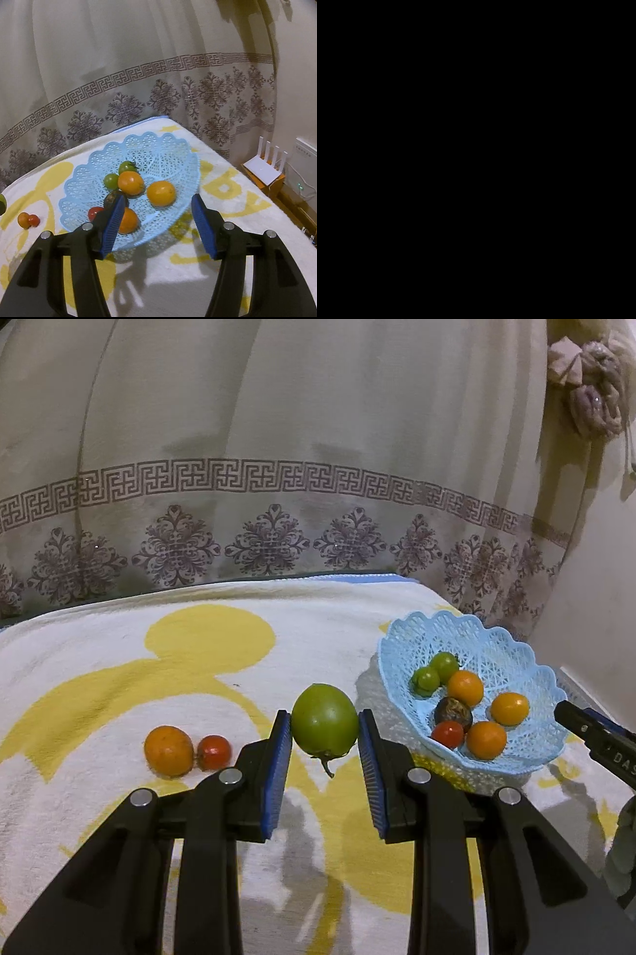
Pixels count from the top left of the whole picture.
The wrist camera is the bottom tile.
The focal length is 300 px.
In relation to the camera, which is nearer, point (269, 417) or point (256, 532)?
point (269, 417)

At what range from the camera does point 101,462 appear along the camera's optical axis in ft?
0.855

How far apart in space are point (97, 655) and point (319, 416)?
438 mm

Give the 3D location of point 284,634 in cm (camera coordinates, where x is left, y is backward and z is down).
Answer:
(4.0, -35.7, -0.3)

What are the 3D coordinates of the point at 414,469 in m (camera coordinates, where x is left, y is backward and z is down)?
(-0.175, -0.474, -0.310)

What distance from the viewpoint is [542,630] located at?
856 mm

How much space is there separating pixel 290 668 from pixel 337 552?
30.8cm

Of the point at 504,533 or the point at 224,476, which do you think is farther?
the point at 504,533

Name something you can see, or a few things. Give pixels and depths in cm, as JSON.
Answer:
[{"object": "blue lattice basket", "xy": [518, 661], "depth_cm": 30.1}, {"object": "large green fruit", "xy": [325, 726], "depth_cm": 11.1}]

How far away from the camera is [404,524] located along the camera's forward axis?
21.12 inches

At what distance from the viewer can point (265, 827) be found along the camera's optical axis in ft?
0.205

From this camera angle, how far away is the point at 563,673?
78.9 centimetres

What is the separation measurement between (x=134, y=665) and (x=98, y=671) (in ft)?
0.141

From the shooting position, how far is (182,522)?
394mm

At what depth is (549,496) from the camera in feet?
2.139

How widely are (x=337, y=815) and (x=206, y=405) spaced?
48.1 cm

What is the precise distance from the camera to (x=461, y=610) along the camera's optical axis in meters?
0.668

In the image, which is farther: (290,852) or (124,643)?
(124,643)
